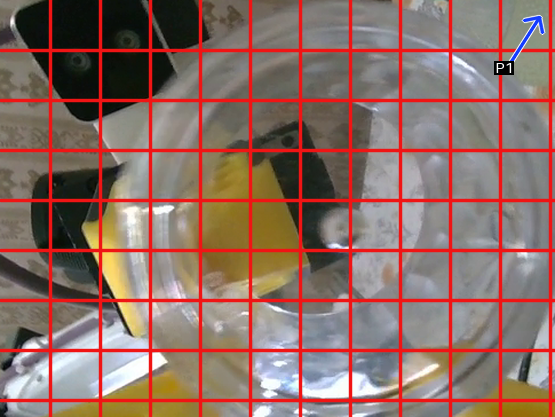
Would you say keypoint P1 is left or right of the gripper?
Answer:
Right
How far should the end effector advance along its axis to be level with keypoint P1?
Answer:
8.7 inches
